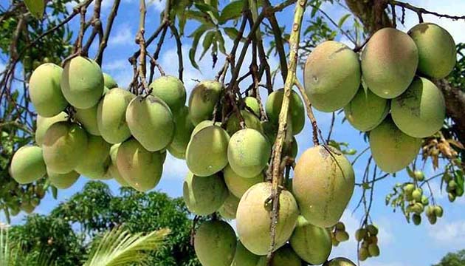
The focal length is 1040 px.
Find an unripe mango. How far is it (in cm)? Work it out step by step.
Location: (322, 185)
Edge pixels: (322, 227), (323, 146)
Size in the image = sqrt((323 - 322)^2 + (227 - 146)^2) = 81 px
Physical size: about 11.0 cm
Distance from the camera = focal length * physical size / size in the image = 1040 * 11.0 / 81 = 141.2 cm
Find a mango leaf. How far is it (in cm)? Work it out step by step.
Location: (195, 43)
Edge pixels: (192, 66), (203, 24)
Size in the image = sqrt((203 - 192)^2 + (66 - 24)^2) = 43 px
Physical size: about 10.1 cm
Distance from the camera = focal length * physical size / size in the image = 1040 * 10.1 / 43 = 244.3 cm
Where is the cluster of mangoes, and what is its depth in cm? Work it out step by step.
Location: (97, 127)
Edge pixels: (15, 152), (178, 120)
Size in the image = sqrt((178 - 15)^2 + (152 - 120)^2) = 166 px
Physical size: about 27.0 cm
Distance from the camera = focal length * physical size / size in the image = 1040 * 27.0 / 166 = 169.2 cm
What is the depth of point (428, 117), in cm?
150.8
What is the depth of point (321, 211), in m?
1.420
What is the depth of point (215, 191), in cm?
156.5
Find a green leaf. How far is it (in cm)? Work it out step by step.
Location: (207, 42)
Edge pixels: (200, 59), (212, 30)
Size in the image = sqrt((212 - 200)^2 + (59 - 30)^2) = 31 px
Physical size: about 7.3 cm
Distance from the camera = focal length * physical size / size in the image = 1040 * 7.3 / 31 = 244.9 cm
